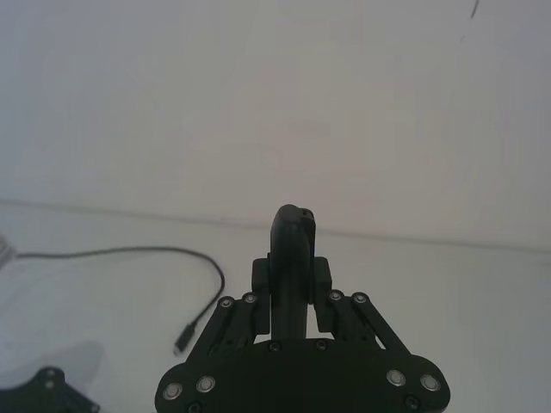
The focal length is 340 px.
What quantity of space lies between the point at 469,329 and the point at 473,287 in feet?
0.220

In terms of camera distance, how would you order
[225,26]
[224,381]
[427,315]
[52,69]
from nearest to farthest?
[224,381] < [427,315] < [225,26] < [52,69]

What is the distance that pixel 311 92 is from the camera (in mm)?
448

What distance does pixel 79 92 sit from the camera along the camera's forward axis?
551 mm

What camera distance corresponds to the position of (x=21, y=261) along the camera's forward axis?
48.6 cm

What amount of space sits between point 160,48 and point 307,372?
49.9 centimetres

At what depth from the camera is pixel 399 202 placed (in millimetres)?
484

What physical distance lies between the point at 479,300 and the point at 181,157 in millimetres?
459

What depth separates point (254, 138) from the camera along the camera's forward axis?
50.2 cm

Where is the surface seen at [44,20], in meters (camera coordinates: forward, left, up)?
(0.502, 0.343, 0.279)

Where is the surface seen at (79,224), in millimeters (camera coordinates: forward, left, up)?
(594, 342, -31)

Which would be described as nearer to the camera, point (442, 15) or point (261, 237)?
point (442, 15)

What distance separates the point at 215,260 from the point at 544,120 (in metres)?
0.438

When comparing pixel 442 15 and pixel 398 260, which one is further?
pixel 398 260

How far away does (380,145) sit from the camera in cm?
45.6

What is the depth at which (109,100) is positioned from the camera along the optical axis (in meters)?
0.543

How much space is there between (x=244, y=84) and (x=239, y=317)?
0.392m

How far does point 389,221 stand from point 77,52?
53.9cm

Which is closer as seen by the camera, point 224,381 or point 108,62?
point 224,381

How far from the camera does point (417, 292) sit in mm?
392

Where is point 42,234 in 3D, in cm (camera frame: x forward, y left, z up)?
(56.4, 38.8, -4.6)

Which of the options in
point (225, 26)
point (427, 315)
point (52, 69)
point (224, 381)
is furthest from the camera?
point (52, 69)

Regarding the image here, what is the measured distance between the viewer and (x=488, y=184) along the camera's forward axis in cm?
44.0
